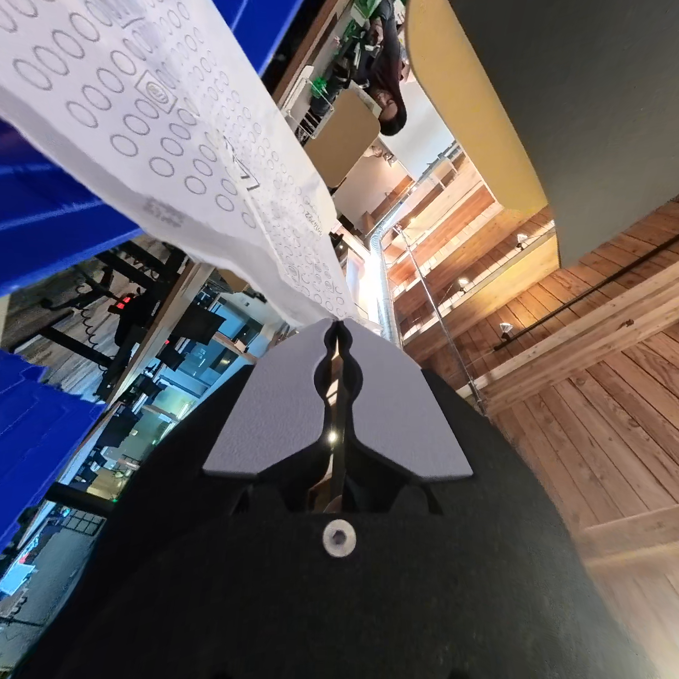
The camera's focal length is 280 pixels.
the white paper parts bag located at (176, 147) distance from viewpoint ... 0.097 meters.
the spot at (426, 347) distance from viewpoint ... 3.784 meters.
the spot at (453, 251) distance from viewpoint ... 4.202 meters.
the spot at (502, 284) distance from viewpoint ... 3.180 meters.
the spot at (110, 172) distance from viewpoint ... 0.079 meters.
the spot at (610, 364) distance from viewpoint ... 2.166 meters.
